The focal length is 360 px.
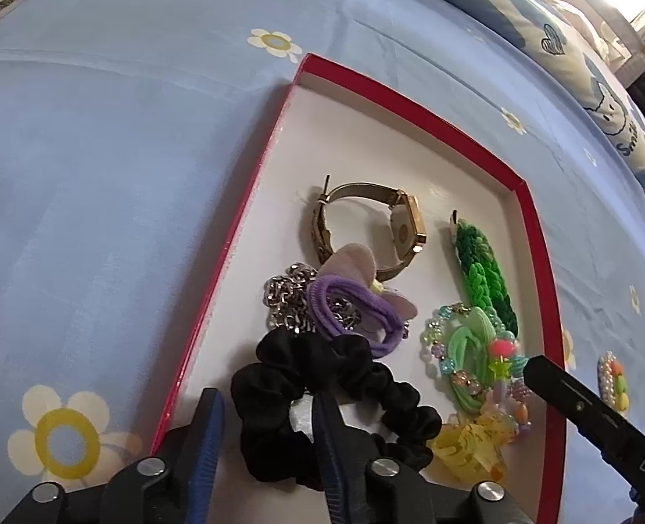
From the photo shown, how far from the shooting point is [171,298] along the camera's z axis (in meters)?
0.13

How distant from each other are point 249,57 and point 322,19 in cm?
14.1

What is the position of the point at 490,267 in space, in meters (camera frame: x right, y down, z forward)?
(0.110, 0.001, 0.216)

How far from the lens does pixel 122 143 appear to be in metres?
0.16

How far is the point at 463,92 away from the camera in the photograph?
1.200 feet

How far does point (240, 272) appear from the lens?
15.2cm

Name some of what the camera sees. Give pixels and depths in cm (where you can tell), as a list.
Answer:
- green braided band (482, 270)
- silver chain (283, 298)
- gold watch (400, 223): 19.3 cm
- red-rimmed tray (229, 254)
- black scrunchie (283, 391): 11.7 cm
- purple hair tie (354, 305)

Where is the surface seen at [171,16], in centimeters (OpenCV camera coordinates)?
(-11.4, -21.4, 23.2)

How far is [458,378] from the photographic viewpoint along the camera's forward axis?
0.543 feet

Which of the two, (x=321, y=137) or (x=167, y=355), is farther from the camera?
(x=321, y=137)

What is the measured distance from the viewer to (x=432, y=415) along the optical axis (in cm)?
13.8

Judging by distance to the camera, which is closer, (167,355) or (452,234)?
(167,355)

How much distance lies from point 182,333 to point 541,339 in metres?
0.22

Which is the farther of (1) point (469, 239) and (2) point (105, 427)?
(1) point (469, 239)

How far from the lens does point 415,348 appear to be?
0.570ft

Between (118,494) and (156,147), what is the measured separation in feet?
0.53

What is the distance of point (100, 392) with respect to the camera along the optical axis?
0.10m

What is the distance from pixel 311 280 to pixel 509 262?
0.17 meters
